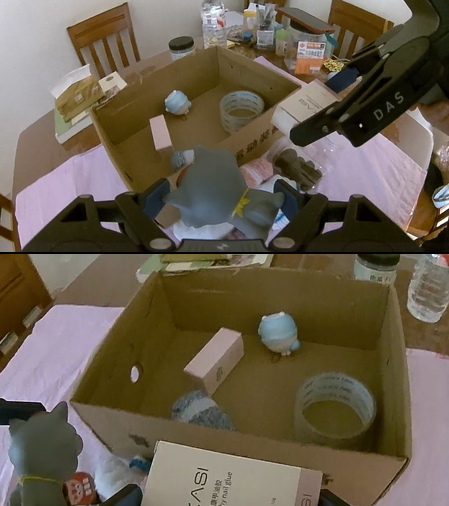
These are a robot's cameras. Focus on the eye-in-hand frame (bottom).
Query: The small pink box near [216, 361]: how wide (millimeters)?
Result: 44 millimeters
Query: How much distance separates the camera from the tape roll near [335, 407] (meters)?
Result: 0.356 meters
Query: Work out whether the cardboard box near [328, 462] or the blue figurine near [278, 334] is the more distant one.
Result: the blue figurine
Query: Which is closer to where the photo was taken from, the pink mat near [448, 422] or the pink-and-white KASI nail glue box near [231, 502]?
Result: the pink-and-white KASI nail glue box
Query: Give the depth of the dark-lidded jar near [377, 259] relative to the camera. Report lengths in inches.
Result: 16.1 inches
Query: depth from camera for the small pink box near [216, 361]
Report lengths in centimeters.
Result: 37.0 centimeters
